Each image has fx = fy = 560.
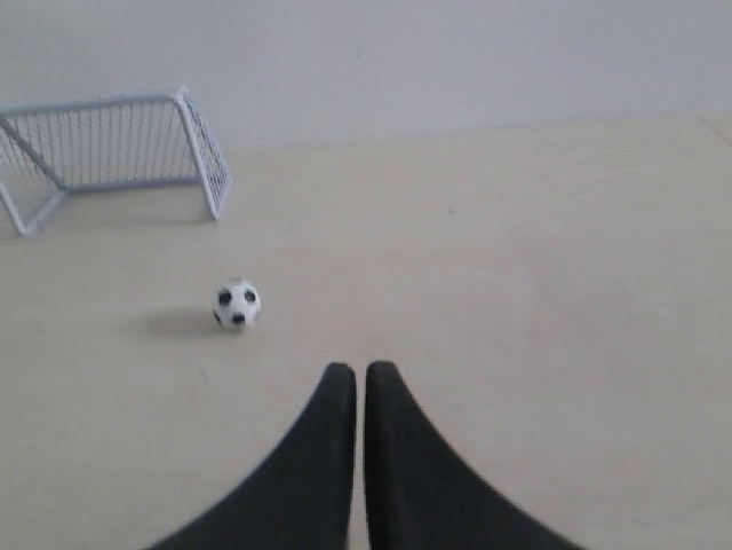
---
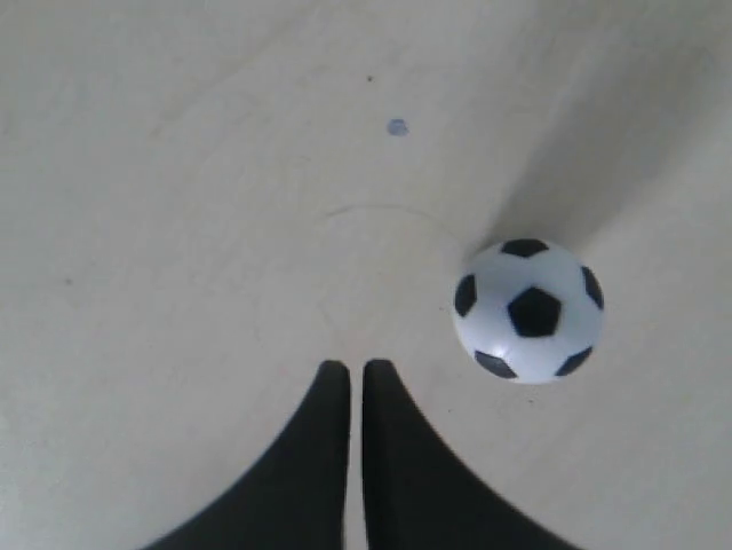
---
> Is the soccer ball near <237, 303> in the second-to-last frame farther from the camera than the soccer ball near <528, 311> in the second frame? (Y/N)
Y
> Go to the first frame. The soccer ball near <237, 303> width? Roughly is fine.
about 4cm
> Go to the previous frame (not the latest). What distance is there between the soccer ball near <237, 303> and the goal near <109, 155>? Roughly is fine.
about 34cm
